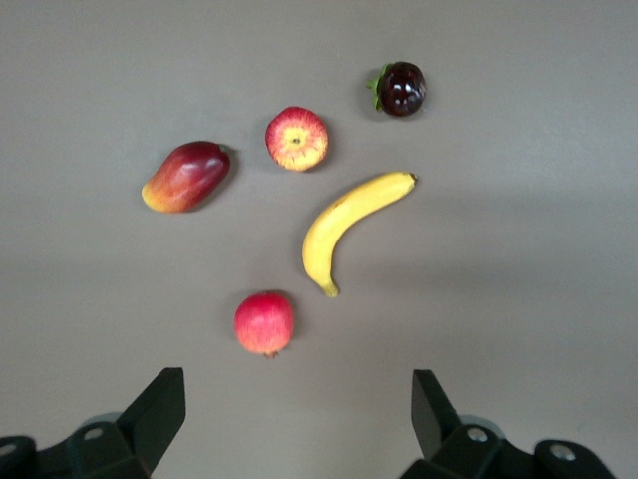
From the camera, how far is the point at <326, 132>? [cm]
Answer: approx. 45.0cm
What's the depth to the point at <174, 210>? [cm]
Answer: approx. 48.8cm
Can you tell if the point at <347, 43> is more than 110cm away from the camera? Write 1 for yes and 0 for no.
Answer: 0
How distant is the point at <256, 170> from the point at <347, 43>? [cm]
Answer: approx. 19.4cm
Given the point at <291, 128> and the point at <256, 170>, return the one farther from the camera.
Answer: the point at <256, 170>
